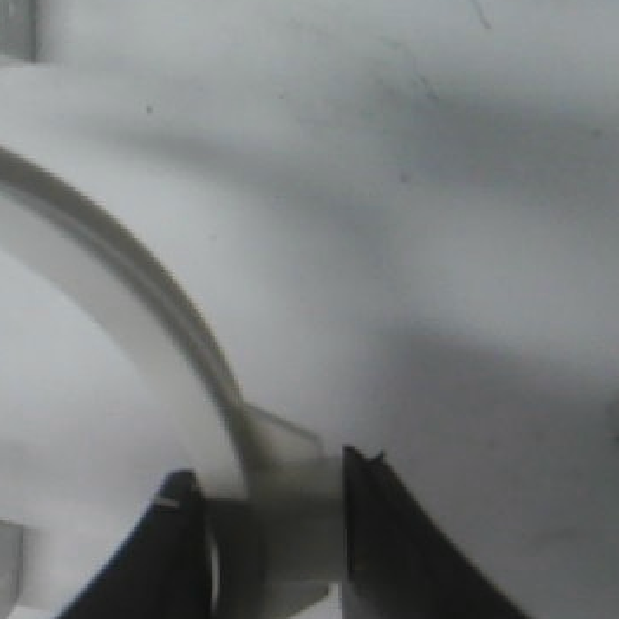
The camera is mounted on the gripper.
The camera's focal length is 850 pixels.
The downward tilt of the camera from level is 82°.
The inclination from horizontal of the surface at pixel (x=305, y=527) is 10°.
